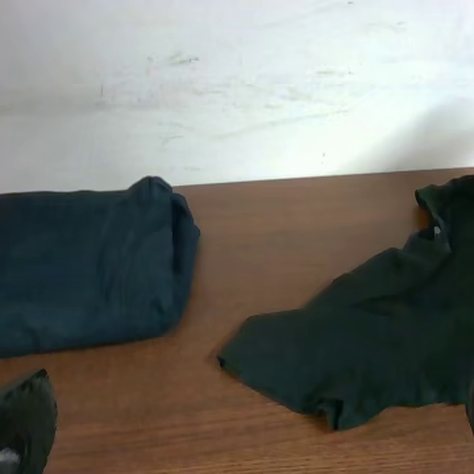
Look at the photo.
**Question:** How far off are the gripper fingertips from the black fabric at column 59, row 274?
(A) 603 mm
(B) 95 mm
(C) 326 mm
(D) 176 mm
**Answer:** (C) 326 mm

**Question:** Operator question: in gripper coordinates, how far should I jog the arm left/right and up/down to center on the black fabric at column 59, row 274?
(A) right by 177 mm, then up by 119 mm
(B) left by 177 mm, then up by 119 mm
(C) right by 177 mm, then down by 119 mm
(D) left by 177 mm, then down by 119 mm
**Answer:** (D) left by 177 mm, then down by 119 mm

